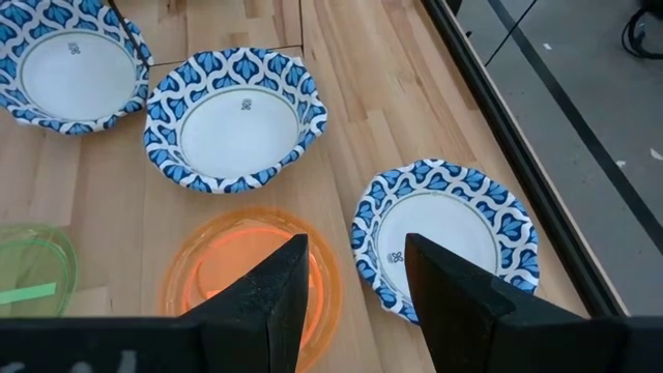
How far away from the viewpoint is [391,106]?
45.8cm

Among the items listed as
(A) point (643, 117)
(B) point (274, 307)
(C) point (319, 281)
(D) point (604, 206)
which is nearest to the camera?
(B) point (274, 307)

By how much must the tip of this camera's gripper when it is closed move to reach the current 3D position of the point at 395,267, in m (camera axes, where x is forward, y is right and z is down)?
(0.246, 0.059, 0.064)

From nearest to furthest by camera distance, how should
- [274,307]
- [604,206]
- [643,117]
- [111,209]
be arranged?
[274,307], [111,209], [604,206], [643,117]

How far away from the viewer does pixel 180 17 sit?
21.15 inches

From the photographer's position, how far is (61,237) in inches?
14.46

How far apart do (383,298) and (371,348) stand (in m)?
0.042

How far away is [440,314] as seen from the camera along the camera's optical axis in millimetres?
82

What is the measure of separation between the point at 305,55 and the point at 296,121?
0.186 m

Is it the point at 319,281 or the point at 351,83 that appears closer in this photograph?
the point at 319,281

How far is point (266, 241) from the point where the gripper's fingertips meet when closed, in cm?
22.5

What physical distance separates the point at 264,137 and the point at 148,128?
0.366 feet

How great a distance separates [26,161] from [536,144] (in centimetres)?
165.4

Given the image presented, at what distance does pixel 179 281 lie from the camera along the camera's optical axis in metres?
0.299

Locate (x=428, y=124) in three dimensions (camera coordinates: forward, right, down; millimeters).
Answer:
(444, 131, -85)

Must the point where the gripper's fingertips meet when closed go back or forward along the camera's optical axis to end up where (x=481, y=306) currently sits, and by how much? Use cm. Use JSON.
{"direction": "back", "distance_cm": 4.5}

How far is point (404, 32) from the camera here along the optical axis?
1.735 ft

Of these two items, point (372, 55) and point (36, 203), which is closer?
point (36, 203)

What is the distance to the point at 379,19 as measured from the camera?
1.780ft

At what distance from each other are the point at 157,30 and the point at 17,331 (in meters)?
0.602

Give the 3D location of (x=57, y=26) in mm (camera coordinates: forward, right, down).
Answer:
(437, -356, -213)

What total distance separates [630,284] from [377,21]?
4.363 feet

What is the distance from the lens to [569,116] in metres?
1.533

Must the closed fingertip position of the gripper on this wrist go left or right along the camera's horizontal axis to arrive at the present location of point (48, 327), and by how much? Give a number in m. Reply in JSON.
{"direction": "left", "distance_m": 0.039}

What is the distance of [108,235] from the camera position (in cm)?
36.9

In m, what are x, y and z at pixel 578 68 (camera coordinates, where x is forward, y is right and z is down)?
(1.675, 1.252, -0.604)

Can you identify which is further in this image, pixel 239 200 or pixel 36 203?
pixel 36 203
